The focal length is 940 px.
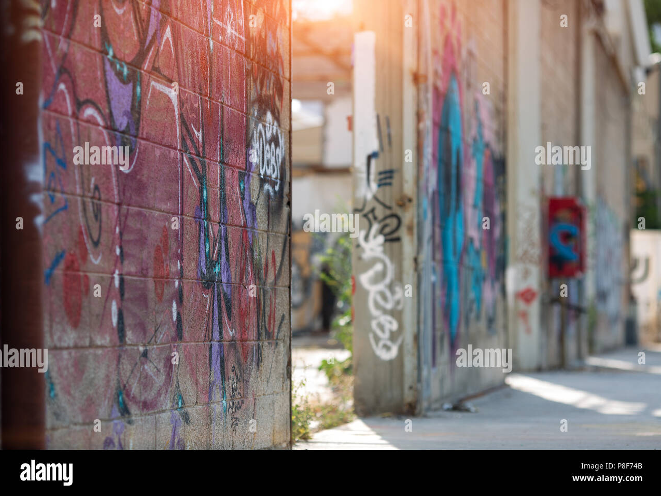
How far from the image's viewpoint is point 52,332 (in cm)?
367

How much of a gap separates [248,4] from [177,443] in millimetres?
2623

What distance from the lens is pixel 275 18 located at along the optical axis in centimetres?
603

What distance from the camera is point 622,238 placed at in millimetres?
26274

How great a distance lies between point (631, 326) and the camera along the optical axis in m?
27.0

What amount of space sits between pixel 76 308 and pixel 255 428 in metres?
2.00

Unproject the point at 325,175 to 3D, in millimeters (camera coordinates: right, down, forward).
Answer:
(-137, -1923, 24719)

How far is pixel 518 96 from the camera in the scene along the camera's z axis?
13795mm

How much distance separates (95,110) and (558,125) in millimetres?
13394

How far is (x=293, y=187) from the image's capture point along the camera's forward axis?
78.8 ft

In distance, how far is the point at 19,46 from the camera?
11.4 feet

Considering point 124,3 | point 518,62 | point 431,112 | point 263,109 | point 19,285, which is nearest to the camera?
point 19,285

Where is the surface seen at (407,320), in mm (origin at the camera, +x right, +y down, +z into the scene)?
(669, 627, 8109)

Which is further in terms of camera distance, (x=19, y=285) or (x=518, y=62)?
(x=518, y=62)

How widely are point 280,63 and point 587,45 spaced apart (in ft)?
47.1

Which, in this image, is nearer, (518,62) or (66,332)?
(66,332)

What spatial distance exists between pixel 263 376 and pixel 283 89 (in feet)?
6.18

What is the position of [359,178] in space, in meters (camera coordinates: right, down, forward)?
(0.26, -0.62, 8.30)

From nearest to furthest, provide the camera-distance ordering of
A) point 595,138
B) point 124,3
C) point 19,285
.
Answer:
1. point 19,285
2. point 124,3
3. point 595,138

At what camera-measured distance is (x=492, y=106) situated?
11795mm

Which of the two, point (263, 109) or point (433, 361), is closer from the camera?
point (263, 109)

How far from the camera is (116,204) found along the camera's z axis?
415cm

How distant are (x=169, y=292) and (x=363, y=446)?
2220 mm
